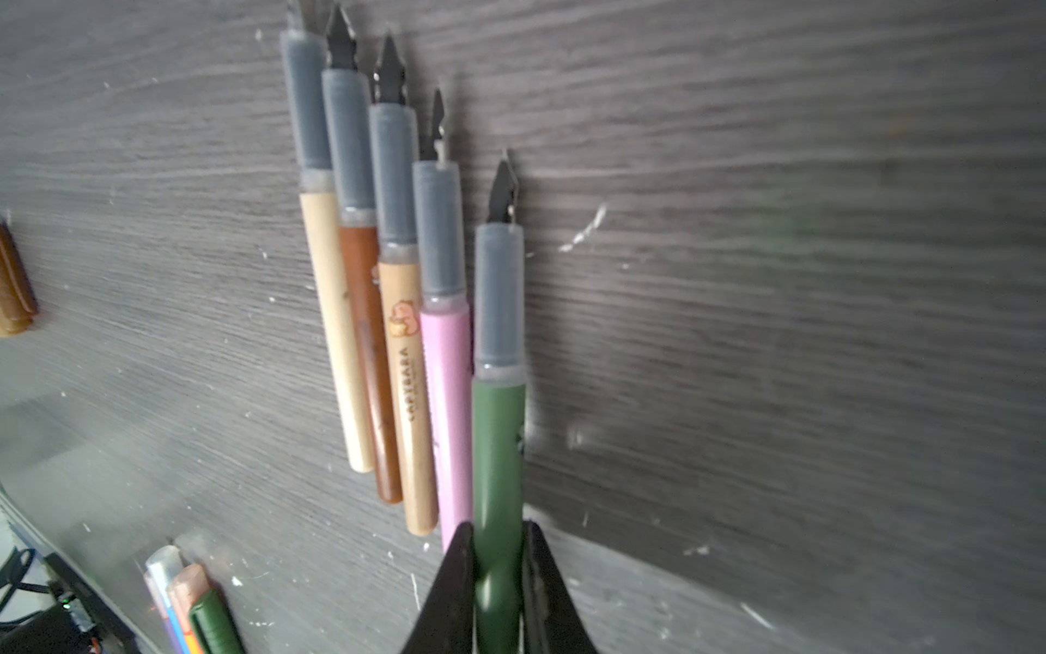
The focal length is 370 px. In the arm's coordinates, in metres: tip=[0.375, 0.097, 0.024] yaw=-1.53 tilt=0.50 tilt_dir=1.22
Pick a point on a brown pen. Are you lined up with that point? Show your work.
Brown pen: pixel (346, 91)
Going straight down, the gripper lands at: (509, 538)
Gap right in the image ≈ -0.042 m
Gap up in the image ≈ 0.101 m
Image right, in the arm's axes = (cos(yaw), sin(yaw)) = (cos(-1.53), sin(-1.53)) = (0.041, -0.999)
Image up, in the arm's axes = (-sin(yaw), cos(yaw)) = (0.999, 0.041)
Move = gap right * image right + gap up * image up = -0.042 * (0.041, -0.999) + 0.101 * (0.999, 0.041) = (0.099, 0.046) m
Target = tip + move = (0.375, 0.097) + (0.099, 0.046) = (0.474, 0.143) m
Length of the move = sqrt(0.099^2 + 0.046^2) = 0.109 m
Lined up (within 0.02 m)? 0.109 >= 0.02, so no
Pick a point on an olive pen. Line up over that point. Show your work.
Olive pen: pixel (499, 382)
Going straight down, the gripper lands at: (509, 538)
Gap right in the image ≈ 0.001 m
Gap up in the image ≈ 0.044 m
Image right, in the arm's axes = (cos(yaw), sin(yaw)) = (cos(-1.53), sin(-1.53)) = (0.041, -0.999)
Image up, in the arm's axes = (-sin(yaw), cos(yaw)) = (0.999, 0.041)
Move = gap right * image right + gap up * image up = 0.001 * (0.041, -0.999) + 0.044 * (0.999, 0.041) = (0.044, 0.001) m
Target = tip + move = (0.375, 0.097) + (0.044, 0.001) = (0.419, 0.098) m
Length of the move = sqrt(0.044^2 + 0.001^2) = 0.044 m
Already lined up (within 0.02 m)? 0.044 >= 0.02, so no
